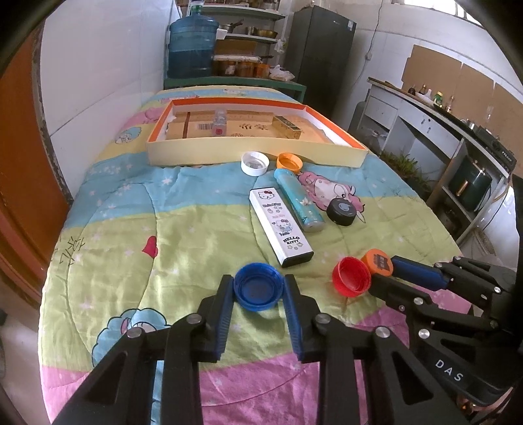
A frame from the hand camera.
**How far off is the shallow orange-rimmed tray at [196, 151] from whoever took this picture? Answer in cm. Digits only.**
20.1

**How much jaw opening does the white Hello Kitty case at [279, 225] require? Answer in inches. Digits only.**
1.1

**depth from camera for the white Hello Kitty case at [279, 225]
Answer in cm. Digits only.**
15.6

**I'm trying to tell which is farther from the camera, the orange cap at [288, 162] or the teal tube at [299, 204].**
orange cap

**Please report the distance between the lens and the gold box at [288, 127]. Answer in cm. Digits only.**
29.0

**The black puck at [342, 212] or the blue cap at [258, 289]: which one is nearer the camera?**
blue cap

